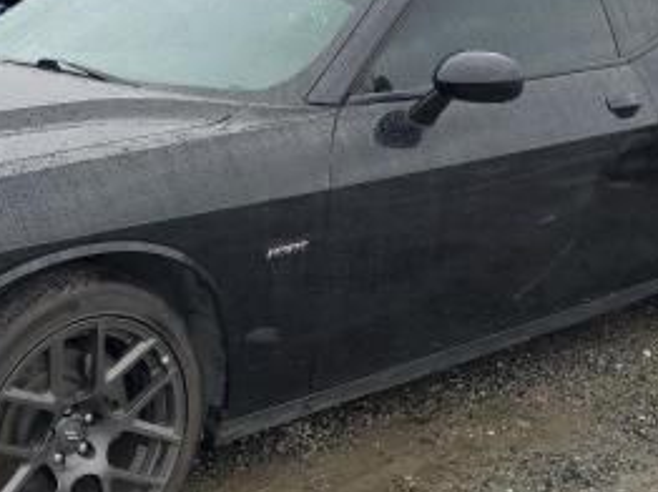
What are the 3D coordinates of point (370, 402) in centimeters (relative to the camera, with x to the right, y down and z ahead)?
(13, 49, 407)

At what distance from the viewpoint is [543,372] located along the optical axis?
4407 mm

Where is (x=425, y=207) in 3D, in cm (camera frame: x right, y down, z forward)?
(25, -10, 347)

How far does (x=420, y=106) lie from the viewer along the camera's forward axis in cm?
344

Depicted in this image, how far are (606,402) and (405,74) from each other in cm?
137

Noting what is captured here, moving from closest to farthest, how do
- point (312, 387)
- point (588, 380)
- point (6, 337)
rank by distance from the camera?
1. point (6, 337)
2. point (312, 387)
3. point (588, 380)

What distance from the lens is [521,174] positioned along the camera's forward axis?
373 cm

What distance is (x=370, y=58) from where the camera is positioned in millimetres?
3418

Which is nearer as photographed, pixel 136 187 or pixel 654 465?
pixel 136 187

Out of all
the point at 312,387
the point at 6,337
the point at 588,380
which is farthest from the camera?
the point at 588,380

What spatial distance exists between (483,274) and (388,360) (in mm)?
397

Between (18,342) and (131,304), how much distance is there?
299 millimetres

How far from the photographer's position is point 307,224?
3.19 meters

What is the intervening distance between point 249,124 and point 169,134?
23 cm

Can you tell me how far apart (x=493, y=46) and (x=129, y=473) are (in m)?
1.66

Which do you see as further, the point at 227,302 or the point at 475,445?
the point at 475,445

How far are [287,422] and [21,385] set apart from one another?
0.96 metres

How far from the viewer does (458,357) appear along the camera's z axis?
3.79 metres

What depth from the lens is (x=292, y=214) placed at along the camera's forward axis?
315 centimetres

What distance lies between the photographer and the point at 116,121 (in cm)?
310

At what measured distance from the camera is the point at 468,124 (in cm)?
360

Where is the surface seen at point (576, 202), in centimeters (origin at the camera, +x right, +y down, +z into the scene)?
(74, -13, 395)

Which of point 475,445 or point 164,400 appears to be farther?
point 475,445
